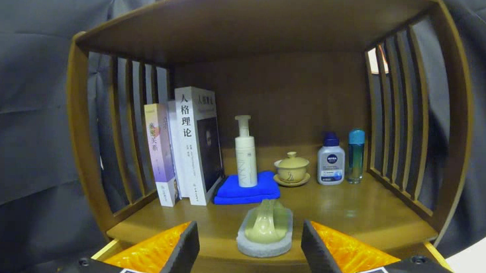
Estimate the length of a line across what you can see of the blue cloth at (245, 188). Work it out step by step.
True span: about 12.6 cm
Edges: (217, 192), (277, 185)
Span in the image = sqrt((277 - 217)^2 + (192 - 185)^2) = 60 px
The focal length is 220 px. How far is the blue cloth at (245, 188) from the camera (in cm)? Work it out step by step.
Depth = focal length * true span / span in the image = 220 * 12.6 / 60 = 46.2 cm
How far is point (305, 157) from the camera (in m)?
0.558
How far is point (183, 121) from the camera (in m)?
0.394
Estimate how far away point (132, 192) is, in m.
0.381
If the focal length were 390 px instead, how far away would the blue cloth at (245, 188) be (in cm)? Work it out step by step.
Depth = focal length * true span / span in the image = 390 * 12.6 / 60 = 81.9 cm
